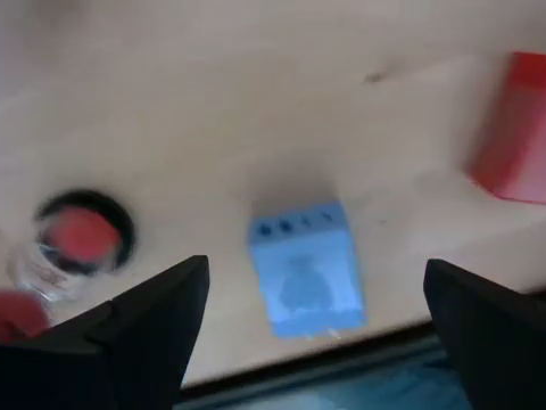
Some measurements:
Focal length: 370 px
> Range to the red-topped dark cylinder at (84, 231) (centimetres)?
about 16.9 cm
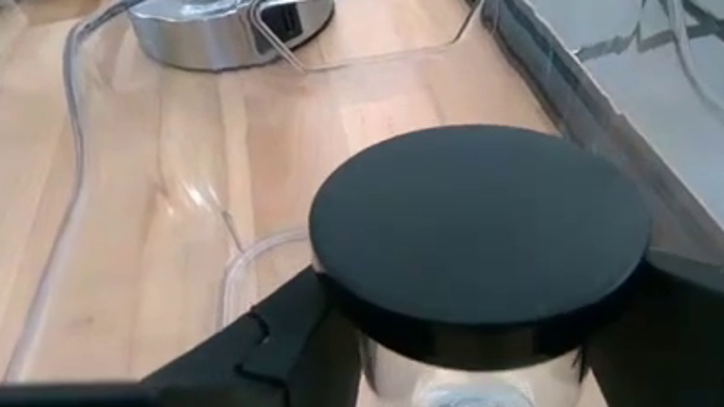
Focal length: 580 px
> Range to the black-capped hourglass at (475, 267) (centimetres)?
about 7.6 cm
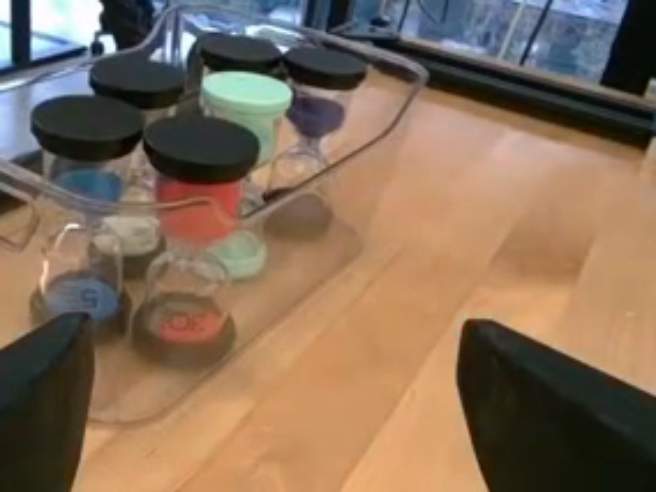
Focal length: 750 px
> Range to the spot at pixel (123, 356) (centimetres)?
about 28.9 cm
